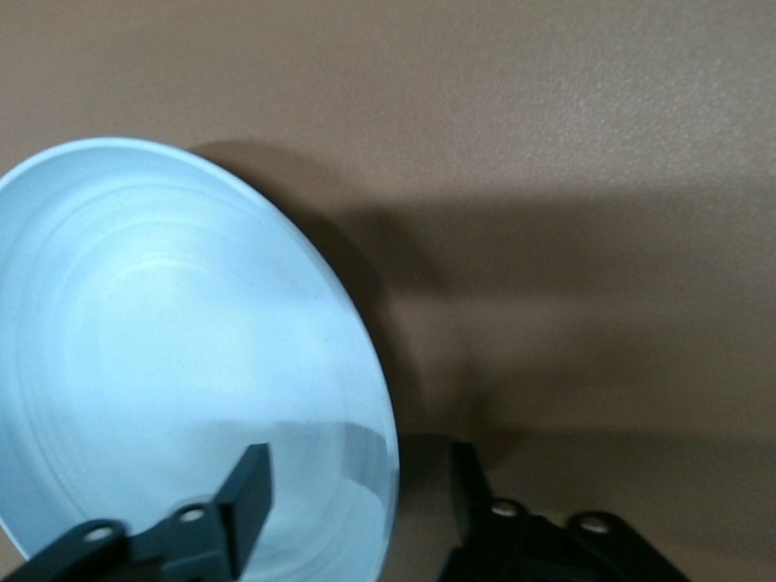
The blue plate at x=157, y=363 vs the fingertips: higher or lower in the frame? higher
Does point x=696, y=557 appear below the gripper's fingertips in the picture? yes
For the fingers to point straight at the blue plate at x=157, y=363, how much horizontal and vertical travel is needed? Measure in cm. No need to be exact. left: 9 centimeters, then up: 3 centimeters
